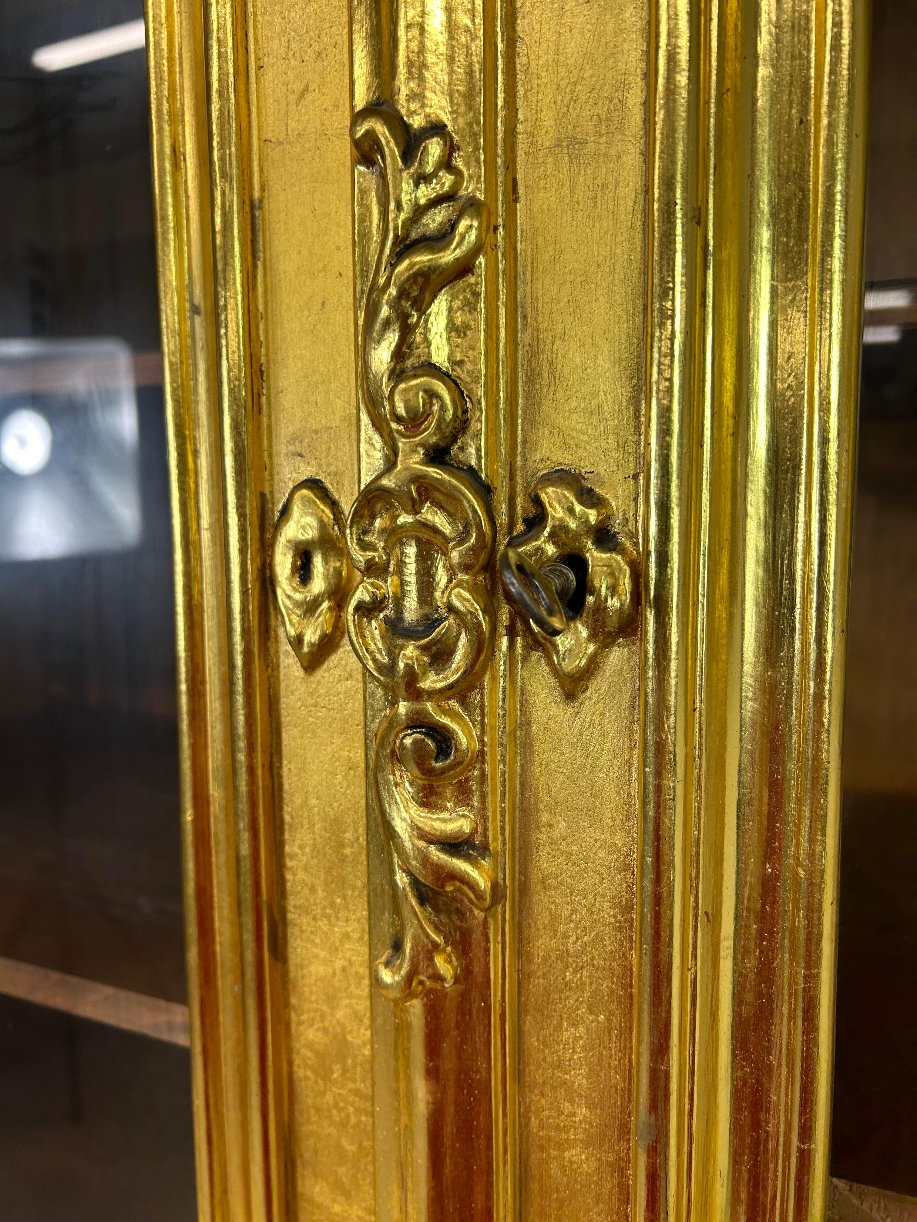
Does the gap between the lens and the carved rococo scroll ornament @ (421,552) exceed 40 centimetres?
No.

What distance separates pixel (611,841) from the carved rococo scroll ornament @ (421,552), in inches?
I'd say 3.3 inches.

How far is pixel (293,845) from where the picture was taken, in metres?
0.338 metres or so.

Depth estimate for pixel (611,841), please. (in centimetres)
It's 29.8 centimetres away.

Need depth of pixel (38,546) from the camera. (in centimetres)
Its depth is about 37.8 centimetres.

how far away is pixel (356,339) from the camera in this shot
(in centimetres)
Estimated at 31.4 centimetres.

